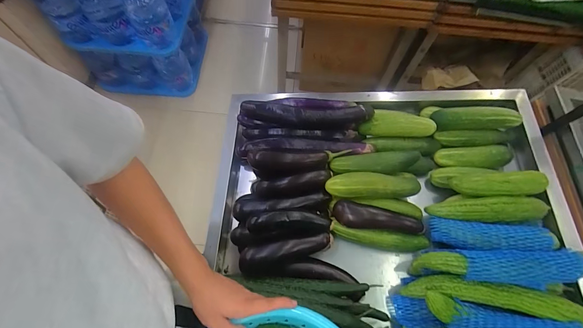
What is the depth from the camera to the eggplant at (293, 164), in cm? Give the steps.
Edge pixels: (247, 161), (329, 161)
True size parallel to the image plane ≈ 20.3 cm
Size in the image = 329 - 247 = 82 px
Focal length ≈ 280 px
Distance from the camera = focal length × true size / size in the image = 280 × 20.3 / 82 = 69.3 cm
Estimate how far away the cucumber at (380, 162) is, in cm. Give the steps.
Edge pixels: (329, 163), (420, 158)
True size parallel to the image plane ≈ 23.1 cm
Size in the image = √((420 - 329)² + (163 - 158)²) = 91 px
Distance from the camera = focal length × true size / size in the image = 280 × 23.1 / 91 = 71.1 cm
